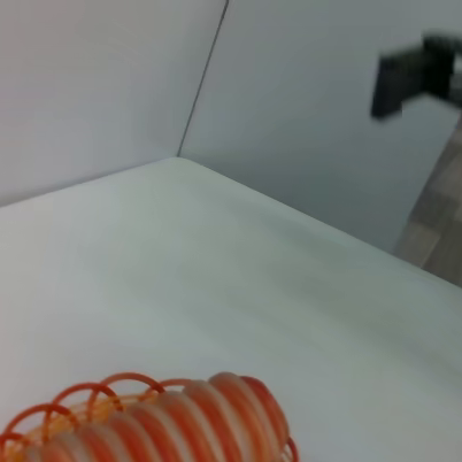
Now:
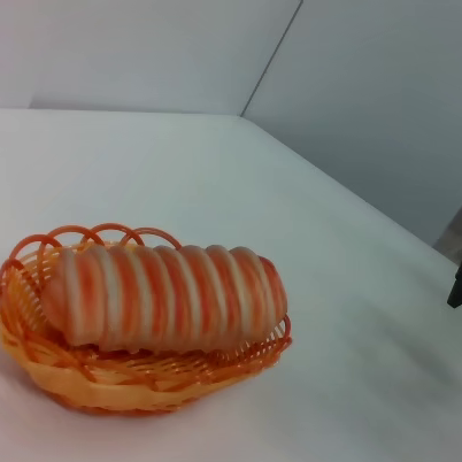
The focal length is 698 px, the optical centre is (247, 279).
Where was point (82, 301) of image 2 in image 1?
out of view
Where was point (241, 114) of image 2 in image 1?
[178, 153]
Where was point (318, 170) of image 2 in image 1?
[270, 197]
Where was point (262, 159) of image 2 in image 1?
[211, 202]
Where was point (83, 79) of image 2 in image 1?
[4, 174]
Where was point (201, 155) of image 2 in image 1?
[148, 219]
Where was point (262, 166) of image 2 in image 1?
[213, 211]
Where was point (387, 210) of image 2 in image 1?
[347, 219]
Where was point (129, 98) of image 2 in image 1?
[58, 175]
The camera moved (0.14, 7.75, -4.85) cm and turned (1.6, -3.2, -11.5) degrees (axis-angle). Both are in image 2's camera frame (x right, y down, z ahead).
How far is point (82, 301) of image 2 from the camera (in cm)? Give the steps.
Same point in image 1: out of view, so can't triangulate
Depth ≈ 33.6 cm
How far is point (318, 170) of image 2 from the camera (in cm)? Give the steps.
Same point in image 1: (270, 197)
Lens distortion: small
With the camera's turn undone = (270, 197) rotated by (-1.6, 3.2, 11.5) degrees = (323, 226)
Parallax in y = 226 − 170 = 56 px
Pixels from centre = 226 − 279 = -53 px
Depth = (focal length × move down − pixels from centre × move ahead) ÷ parallax = (698 × 7.75 − (-53) × (-4.85)) ÷ 56 = (5409.5 − 257.05) ÷ 56 = 5152.45 ÷ 56 = 92.0 cm
